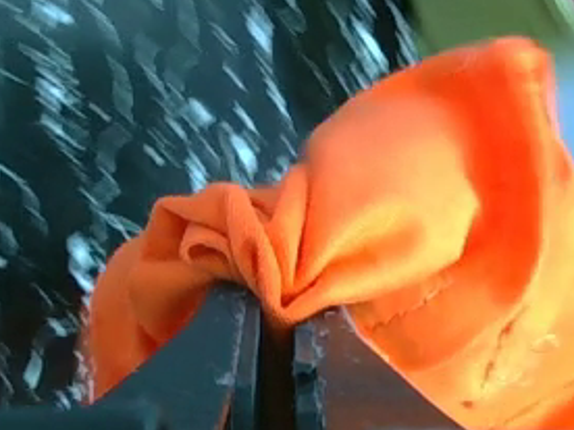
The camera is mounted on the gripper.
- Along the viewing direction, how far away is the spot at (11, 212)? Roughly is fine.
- around 51 centimeters
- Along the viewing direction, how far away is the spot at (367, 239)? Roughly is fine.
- around 13 centimeters
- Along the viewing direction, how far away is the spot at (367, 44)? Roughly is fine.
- around 74 centimeters
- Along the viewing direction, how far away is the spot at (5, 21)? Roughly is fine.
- around 53 centimeters
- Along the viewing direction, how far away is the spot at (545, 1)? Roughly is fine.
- around 64 centimeters
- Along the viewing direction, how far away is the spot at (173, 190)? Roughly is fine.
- around 59 centimeters
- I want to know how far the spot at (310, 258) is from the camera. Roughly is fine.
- around 13 centimeters
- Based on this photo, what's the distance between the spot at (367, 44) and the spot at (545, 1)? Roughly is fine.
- around 17 centimeters
